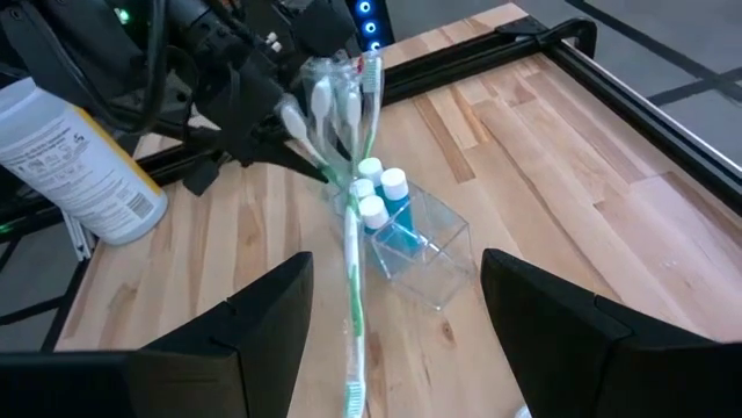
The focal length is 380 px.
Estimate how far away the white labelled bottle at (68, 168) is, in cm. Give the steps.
True size ≈ 10.5 cm
Edge pixels: (47, 197), (100, 128)
Size in the image = √((100 − 47)² + (197 − 128)²) = 87 px
Depth = focal length × true size / size in the image = 380 × 10.5 / 87 = 45.9 cm
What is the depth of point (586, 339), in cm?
6.8
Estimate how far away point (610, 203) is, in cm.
37.0
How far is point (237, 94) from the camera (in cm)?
23.7
